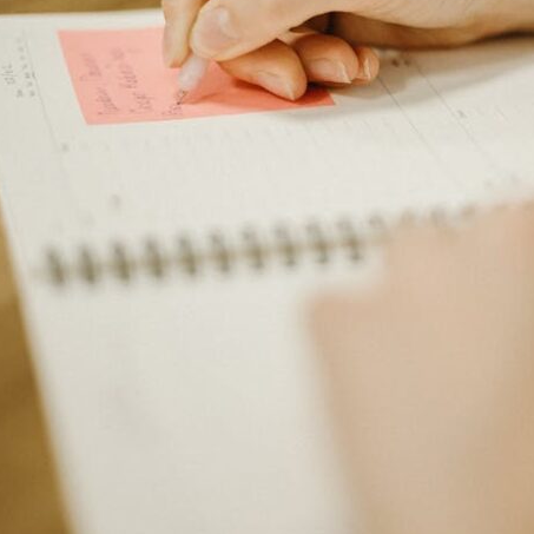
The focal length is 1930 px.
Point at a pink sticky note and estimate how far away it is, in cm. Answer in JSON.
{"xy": [151, 84], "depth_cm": 51.0}
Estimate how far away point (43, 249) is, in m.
0.430
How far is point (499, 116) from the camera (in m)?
0.500
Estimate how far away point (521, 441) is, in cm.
35.7
